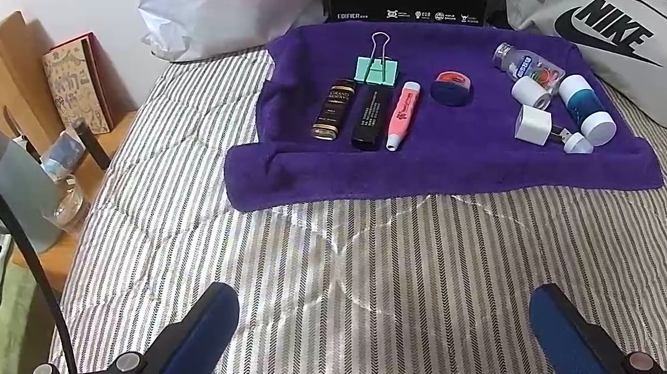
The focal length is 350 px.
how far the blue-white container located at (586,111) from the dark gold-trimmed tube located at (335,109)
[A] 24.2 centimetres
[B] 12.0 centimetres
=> [A]
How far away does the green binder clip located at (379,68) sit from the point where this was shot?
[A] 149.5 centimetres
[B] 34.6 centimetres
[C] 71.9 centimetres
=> [B]
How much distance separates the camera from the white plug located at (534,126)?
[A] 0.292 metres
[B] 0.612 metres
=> [A]
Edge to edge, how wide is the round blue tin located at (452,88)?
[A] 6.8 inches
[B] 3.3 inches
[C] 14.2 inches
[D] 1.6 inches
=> [D]
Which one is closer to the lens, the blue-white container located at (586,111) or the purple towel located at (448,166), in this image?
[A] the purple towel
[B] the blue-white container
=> [A]
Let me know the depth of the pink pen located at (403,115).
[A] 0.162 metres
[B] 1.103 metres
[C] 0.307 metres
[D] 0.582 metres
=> [C]
